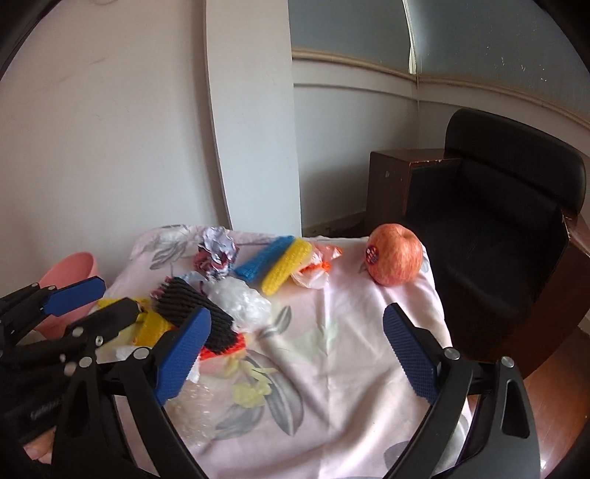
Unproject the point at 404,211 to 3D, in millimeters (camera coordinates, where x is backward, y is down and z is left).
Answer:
(-727, -107, -378)

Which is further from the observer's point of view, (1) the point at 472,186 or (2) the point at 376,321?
(1) the point at 472,186

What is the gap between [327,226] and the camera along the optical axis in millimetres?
1339

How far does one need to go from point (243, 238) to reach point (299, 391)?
273 mm

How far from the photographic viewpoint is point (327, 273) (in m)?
0.293

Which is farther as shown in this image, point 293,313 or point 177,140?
point 177,140

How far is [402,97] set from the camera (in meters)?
1.104

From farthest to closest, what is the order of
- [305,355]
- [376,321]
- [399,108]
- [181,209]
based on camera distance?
[399,108] → [181,209] → [376,321] → [305,355]

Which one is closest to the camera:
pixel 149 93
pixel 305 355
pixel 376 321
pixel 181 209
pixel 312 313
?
pixel 305 355

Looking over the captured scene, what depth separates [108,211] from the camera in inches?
24.50

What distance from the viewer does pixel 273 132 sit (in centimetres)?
69.1

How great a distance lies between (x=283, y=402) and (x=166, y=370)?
0.154 meters

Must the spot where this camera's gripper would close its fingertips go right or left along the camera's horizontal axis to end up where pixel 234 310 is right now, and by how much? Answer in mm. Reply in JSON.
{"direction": "left", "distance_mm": 64}

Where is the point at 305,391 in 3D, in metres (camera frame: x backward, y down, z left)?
(-0.183, 0.142, -0.009)

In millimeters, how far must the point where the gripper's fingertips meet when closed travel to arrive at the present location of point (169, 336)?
74

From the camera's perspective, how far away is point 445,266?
0.543 meters

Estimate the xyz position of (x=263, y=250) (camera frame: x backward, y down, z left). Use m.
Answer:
(-0.334, 0.011, 0.049)

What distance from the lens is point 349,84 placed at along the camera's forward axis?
2.999 feet

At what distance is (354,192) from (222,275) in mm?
1171

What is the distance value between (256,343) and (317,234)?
110.8 centimetres

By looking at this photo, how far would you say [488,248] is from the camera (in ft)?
1.784

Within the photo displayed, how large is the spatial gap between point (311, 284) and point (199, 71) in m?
0.774

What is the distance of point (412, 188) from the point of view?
0.690m

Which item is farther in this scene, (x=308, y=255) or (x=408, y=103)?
(x=408, y=103)

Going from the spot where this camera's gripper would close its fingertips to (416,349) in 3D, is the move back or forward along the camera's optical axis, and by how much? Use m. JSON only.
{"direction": "back", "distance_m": 0.053}

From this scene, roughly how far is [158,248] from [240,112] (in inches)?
18.93

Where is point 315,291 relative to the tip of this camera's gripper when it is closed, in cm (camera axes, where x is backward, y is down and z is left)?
(-16.6, 2.8, -2.4)
